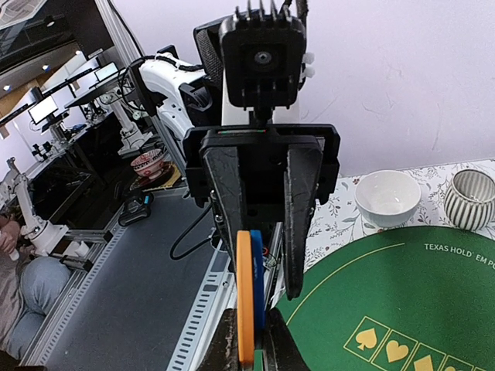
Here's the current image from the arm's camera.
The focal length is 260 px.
Trimming a strip off just one side edge, which side, left or right, would you crop to cut out the orange disc but keep the cup?

left

If a cord tied at the lens exactly reached the cup, would it be too short for the orange disc?

no

Suppose you trimmed away the left half of the picture. Would most of the cup remain?

yes

Is the sign of range_to(the cup) minus range_to(the orange disc) negative or positive?

positive

